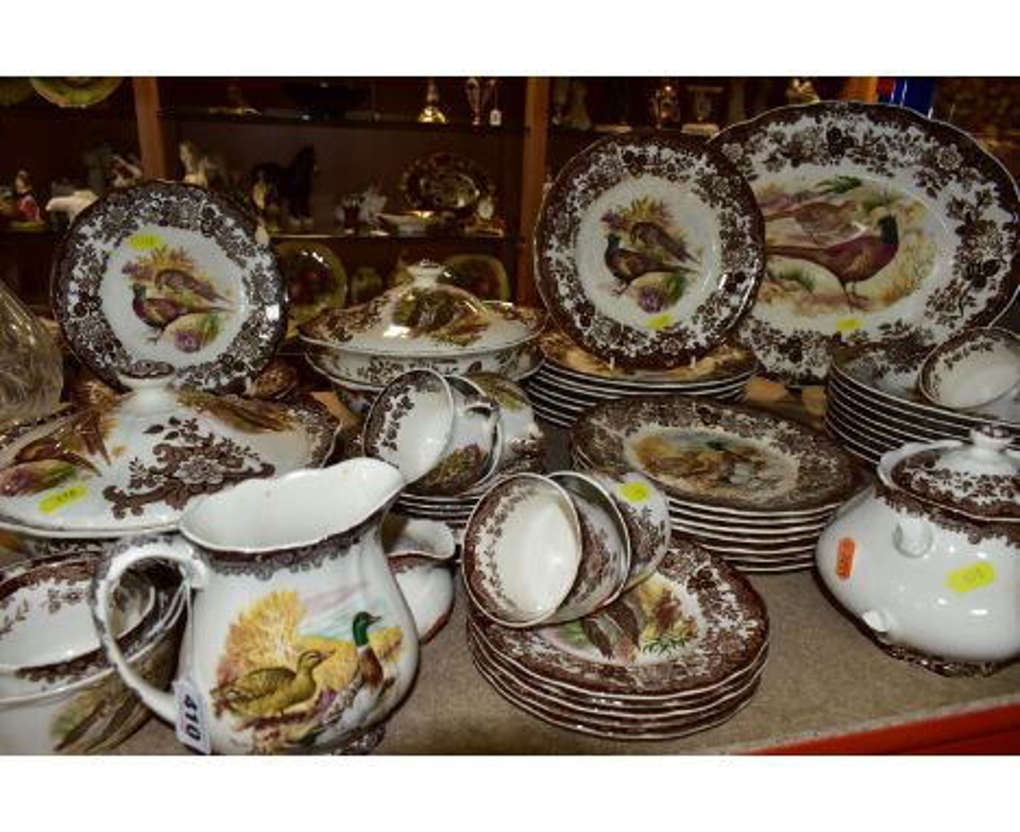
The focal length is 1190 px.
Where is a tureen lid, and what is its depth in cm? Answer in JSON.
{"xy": [421, 321], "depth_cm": 93.3}
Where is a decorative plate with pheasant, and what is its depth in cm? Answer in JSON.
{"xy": [648, 249], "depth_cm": 104.0}
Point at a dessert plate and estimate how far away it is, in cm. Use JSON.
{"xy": [718, 454], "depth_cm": 94.1}
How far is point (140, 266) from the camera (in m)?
0.937
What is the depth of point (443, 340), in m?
0.913
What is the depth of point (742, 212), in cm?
101.4
